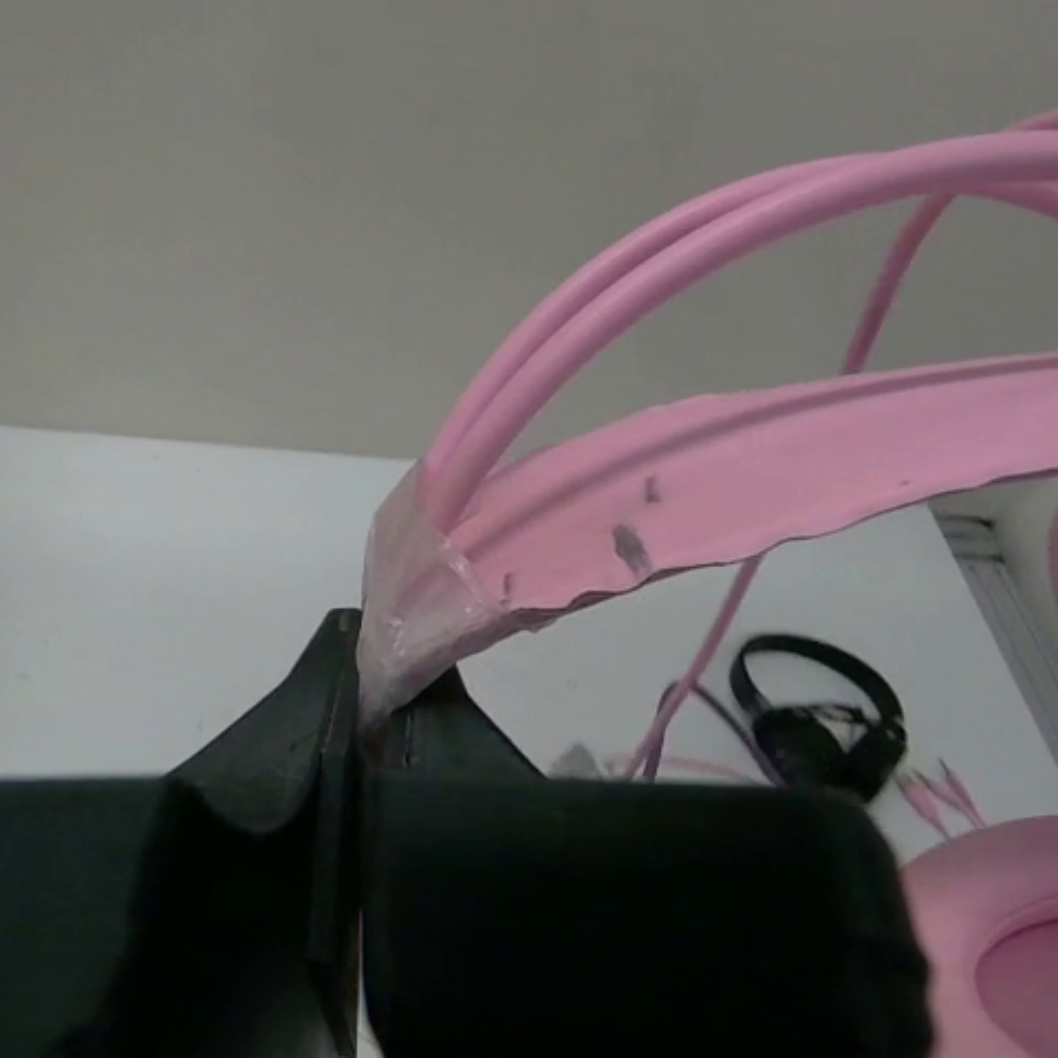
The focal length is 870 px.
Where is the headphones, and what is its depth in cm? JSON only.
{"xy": [792, 737], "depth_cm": 72.3}
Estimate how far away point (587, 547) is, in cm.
10.2
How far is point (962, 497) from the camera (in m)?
1.001
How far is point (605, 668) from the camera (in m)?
0.802
